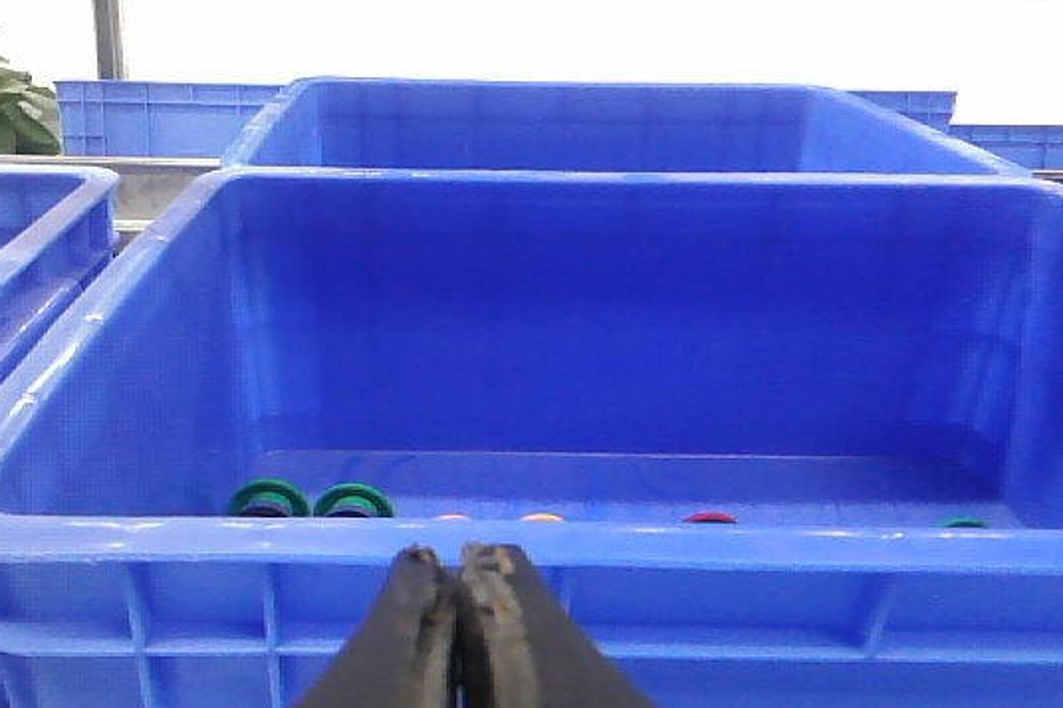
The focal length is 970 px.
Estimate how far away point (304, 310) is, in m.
0.508
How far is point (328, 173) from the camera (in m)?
0.485
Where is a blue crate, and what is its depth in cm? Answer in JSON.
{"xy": [415, 125], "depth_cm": 78.9}
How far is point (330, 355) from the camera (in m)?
0.520
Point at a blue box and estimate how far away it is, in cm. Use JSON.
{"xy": [837, 359], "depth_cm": 52.3}
